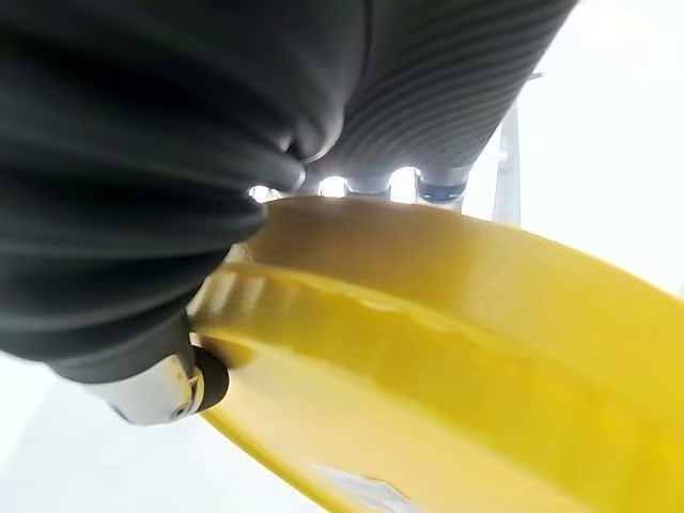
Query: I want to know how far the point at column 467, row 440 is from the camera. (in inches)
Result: 2.9in
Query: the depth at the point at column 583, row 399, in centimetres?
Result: 7.0cm
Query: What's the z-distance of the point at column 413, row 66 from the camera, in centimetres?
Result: 6.5cm
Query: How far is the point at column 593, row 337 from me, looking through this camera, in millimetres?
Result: 72mm
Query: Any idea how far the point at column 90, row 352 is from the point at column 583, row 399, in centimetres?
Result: 10.1cm
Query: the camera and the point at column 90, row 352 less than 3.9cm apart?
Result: no
